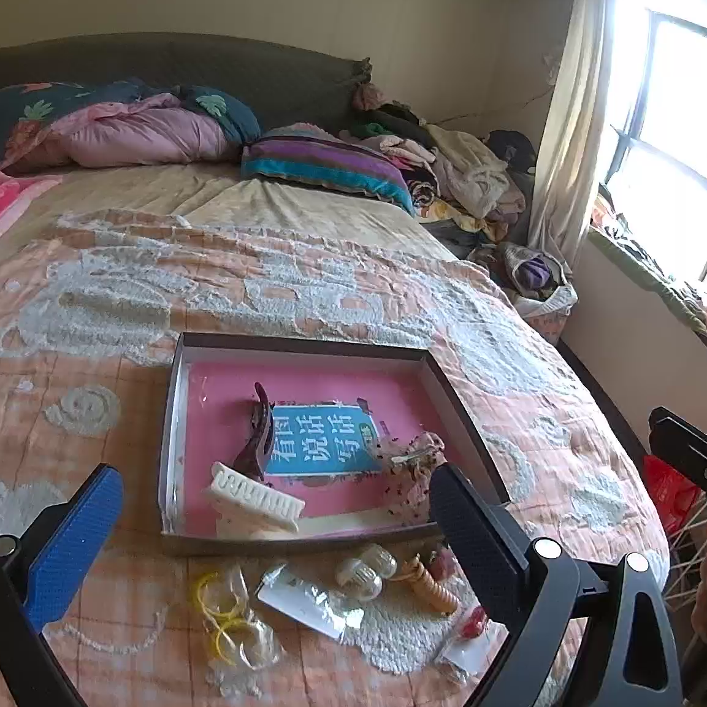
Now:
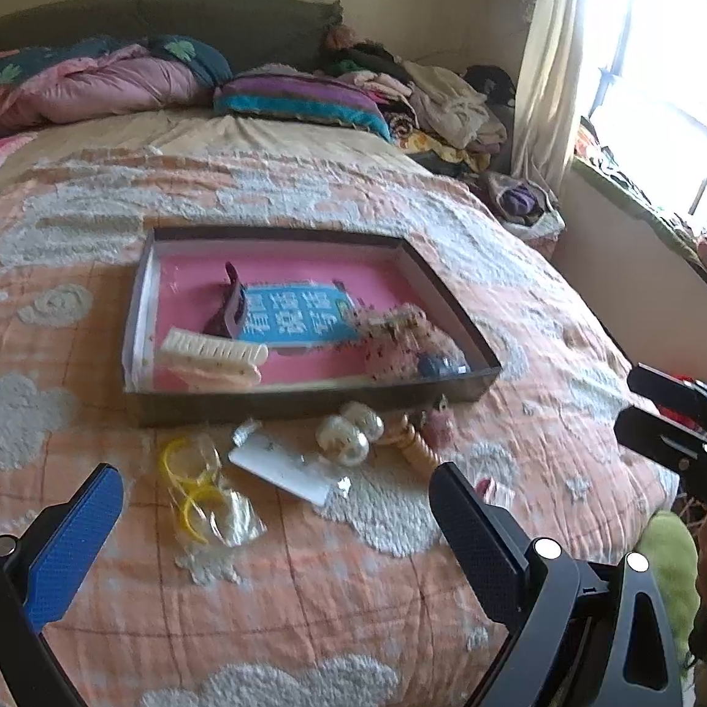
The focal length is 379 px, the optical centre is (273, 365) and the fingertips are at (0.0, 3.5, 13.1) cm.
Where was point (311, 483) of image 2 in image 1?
[328, 618]
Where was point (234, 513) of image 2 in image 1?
[260, 642]
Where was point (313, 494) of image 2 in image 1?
[329, 629]
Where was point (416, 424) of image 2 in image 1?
[426, 560]
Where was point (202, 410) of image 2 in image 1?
[233, 549]
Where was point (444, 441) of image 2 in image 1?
[449, 574]
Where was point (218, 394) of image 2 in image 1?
[250, 540]
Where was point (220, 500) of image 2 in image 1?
[248, 631]
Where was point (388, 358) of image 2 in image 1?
[406, 495]
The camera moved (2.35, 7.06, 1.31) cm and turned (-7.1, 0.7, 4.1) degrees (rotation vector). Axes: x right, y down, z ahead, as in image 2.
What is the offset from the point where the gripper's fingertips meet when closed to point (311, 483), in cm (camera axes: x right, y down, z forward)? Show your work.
Match in image 1: (328, 618)
Lens distortion: too large to triangulate
Depth ~ 22.6 cm
Right of the camera ~ 2.4 cm
Down from the camera ~ 7.3 cm
From the fingertips = (right, down, depth) - fingertips = (2.4, 7.3, 22.6) - (0.0, 3.5, 13.1) = (2.4, 3.8, 9.5) cm
Is that point where the fingertips would close? no
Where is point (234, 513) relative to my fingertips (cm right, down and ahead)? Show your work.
Match in image 1: (260, 642)
Lens distortion: too large to triangulate
Depth ~ 21.0 cm
Right of the camera ~ -2.3 cm
Down from the camera ~ 8.7 cm
From the fingertips = (right, down, depth) - fingertips = (-2.3, 8.7, 21.0) - (0.0, 3.5, 13.1) = (-2.3, 5.2, 7.9) cm
Is that point where the fingertips would close? no
